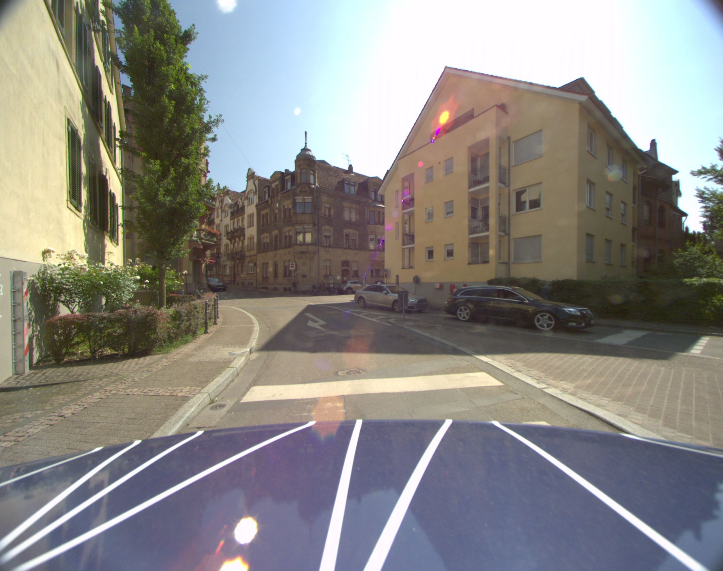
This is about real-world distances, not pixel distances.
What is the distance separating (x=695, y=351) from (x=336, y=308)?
1370 cm

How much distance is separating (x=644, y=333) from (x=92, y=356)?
583 inches

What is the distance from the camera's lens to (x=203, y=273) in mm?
24538

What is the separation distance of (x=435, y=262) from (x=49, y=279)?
675 inches

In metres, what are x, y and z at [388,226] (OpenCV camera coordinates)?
(2.45, -5.32, 24.06)

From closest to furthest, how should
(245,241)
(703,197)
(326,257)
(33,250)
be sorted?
(33,250), (703,197), (326,257), (245,241)

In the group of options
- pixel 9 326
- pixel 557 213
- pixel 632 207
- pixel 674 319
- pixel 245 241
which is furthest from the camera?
pixel 245 241

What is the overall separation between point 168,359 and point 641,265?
29020mm

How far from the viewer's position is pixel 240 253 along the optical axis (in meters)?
39.7

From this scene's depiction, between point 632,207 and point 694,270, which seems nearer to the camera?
point 694,270

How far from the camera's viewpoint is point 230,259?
1678 inches

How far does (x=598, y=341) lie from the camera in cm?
745

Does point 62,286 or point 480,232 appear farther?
point 480,232

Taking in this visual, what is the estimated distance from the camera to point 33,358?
14.5 feet

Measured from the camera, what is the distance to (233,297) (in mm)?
24479

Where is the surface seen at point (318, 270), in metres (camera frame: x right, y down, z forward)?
(-4.94, -1.68, 30.22)

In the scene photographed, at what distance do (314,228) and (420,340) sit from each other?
78.6ft

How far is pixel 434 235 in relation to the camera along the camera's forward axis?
59.7ft

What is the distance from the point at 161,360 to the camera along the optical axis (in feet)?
17.2

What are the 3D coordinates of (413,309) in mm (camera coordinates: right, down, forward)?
(2517, 1173, 12997)

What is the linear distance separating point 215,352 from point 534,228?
15777mm

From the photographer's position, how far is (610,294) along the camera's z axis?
10657mm

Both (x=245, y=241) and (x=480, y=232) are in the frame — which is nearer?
(x=480, y=232)
